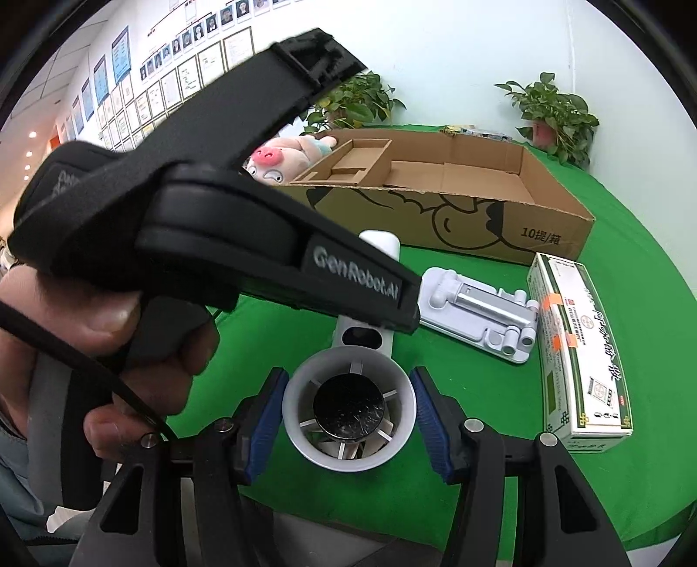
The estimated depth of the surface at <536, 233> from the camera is 21.4 cm.
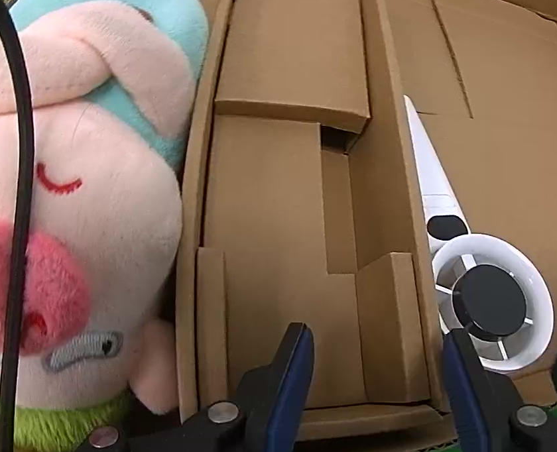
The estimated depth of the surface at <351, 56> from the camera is 18.8 cm.
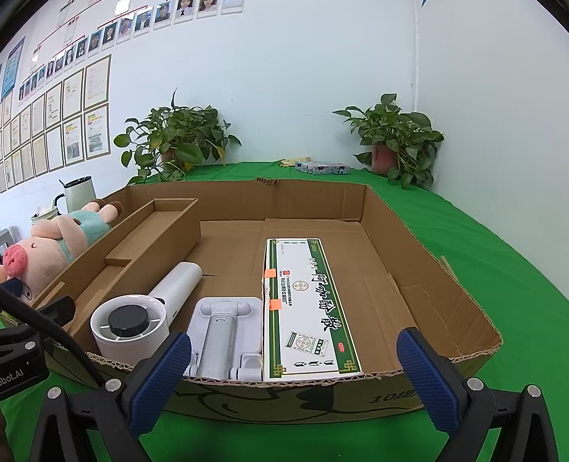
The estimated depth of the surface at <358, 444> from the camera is 11.0 cm.
